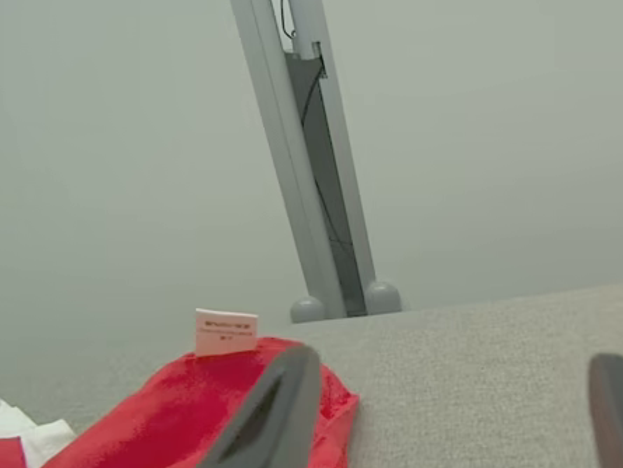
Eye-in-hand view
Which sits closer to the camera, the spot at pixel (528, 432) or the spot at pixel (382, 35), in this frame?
spot at pixel (528, 432)
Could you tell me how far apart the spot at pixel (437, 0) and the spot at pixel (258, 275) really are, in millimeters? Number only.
341
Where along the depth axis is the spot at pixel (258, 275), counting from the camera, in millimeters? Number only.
793
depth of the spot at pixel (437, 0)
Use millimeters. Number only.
670
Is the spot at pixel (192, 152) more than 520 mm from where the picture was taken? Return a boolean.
true
